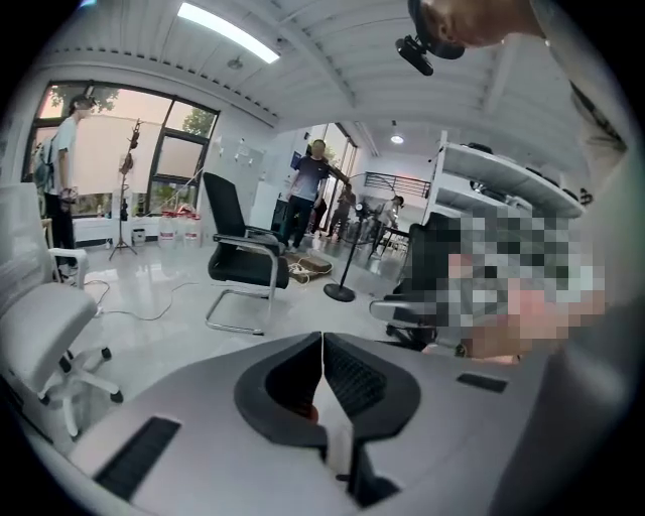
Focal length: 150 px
**Question:** Can you tell me whether point 210,256 or point 443,198 is closer to the camera?
**Answer:** Point 443,198

**Question:** Please determine whether point 256,306 is closer to the camera than point 236,231. True or false?
**Answer:** False

**Question:** Say the depth of point 340,319. Report lengths in meters. No need to be exact.
**Answer:** Approx. 1.4 m

